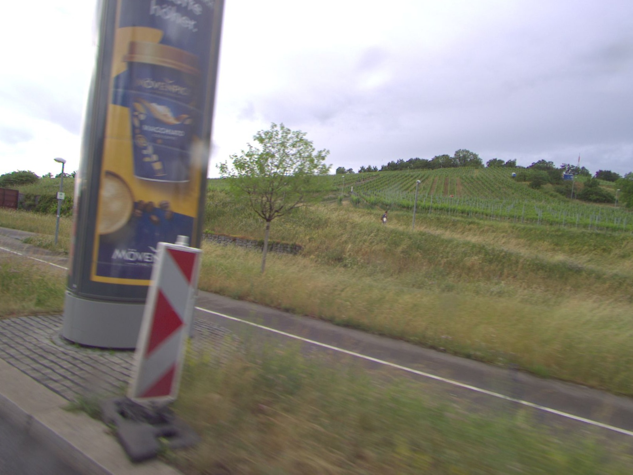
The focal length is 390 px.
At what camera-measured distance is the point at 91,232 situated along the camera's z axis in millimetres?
4102

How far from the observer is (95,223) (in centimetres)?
410

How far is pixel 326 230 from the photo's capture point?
2606 cm

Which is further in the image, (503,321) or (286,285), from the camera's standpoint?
(286,285)

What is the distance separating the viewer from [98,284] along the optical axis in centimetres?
407

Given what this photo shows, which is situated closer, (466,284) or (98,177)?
(98,177)

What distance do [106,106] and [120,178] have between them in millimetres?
719

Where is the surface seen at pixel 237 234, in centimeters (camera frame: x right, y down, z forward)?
(-571, -21, 2831)

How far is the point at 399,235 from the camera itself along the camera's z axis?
82.7 ft

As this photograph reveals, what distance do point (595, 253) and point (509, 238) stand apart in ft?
18.5

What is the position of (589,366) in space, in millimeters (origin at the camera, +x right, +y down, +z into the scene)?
(4991, 2269, 7021)

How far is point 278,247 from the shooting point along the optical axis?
24.1m

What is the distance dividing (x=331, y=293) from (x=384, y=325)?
3600mm

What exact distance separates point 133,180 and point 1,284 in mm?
3705

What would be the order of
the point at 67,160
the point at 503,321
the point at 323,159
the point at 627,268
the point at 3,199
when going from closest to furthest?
the point at 503,321 < the point at 323,159 < the point at 67,160 < the point at 627,268 < the point at 3,199

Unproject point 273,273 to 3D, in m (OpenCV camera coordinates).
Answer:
(-1.52, 1.23, 13.74)

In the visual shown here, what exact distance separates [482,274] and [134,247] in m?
19.8

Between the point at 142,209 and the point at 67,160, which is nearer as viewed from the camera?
the point at 142,209

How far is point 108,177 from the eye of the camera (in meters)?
4.12

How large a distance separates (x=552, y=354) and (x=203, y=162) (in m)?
7.21

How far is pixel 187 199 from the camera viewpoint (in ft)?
14.7

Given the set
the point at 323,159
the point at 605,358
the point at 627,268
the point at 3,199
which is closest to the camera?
the point at 605,358

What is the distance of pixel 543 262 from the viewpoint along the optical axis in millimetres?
21791
